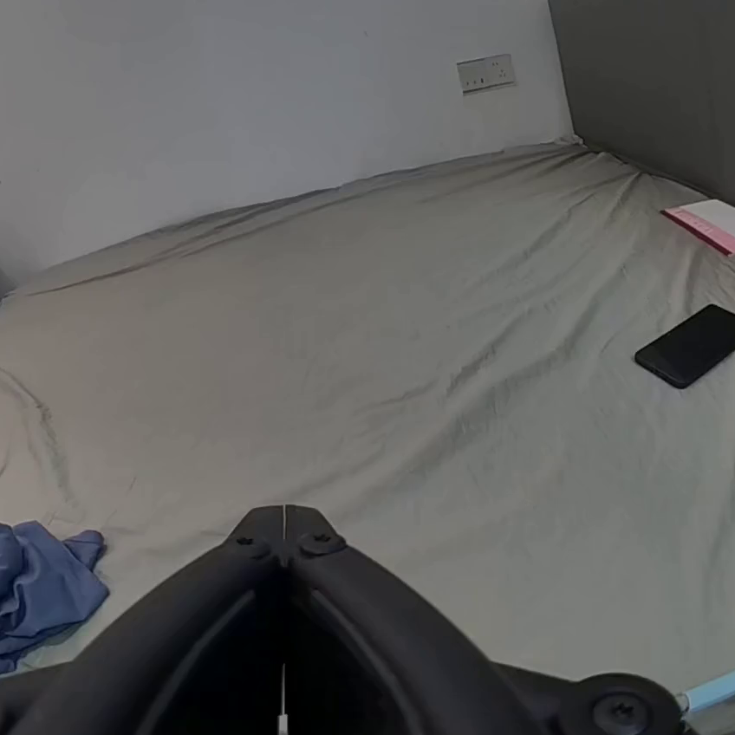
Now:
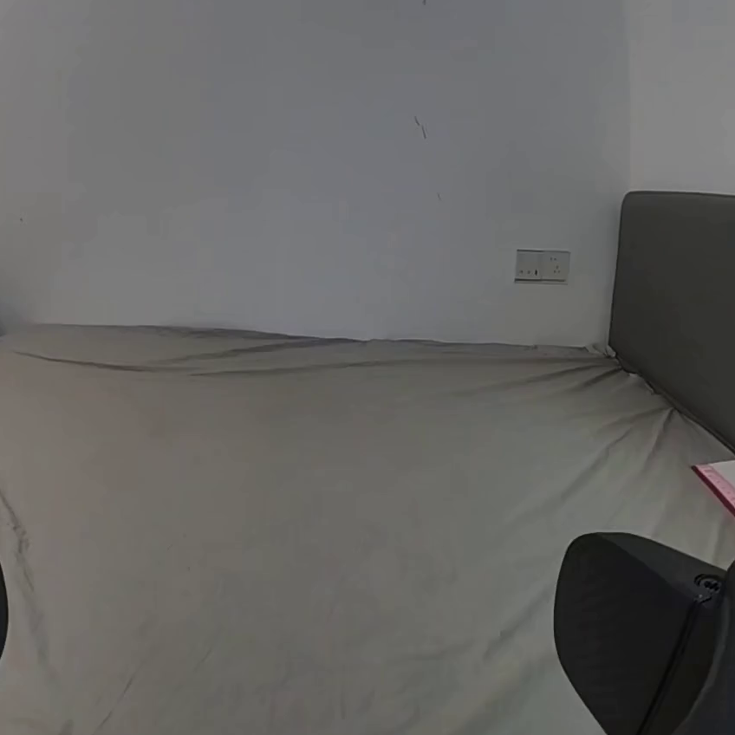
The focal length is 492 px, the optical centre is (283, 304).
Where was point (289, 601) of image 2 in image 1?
[266, 387]
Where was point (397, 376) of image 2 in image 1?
[366, 204]
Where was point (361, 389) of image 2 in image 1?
[332, 222]
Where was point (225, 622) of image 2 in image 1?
[212, 416]
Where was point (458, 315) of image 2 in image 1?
[418, 140]
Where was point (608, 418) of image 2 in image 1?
[572, 189]
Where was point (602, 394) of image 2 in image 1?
[567, 173]
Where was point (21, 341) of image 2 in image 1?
[31, 287]
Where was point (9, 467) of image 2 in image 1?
[31, 372]
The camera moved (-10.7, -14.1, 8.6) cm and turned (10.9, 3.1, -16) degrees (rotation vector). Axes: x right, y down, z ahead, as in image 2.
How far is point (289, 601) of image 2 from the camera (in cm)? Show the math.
In image 1: (266, 387)
Lens distortion: too large to triangulate
Depth by eye: about 50.9 cm
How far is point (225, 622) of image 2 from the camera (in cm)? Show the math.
In image 1: (212, 416)
Lens distortion: too large to triangulate
Depth by eye: about 47.7 cm
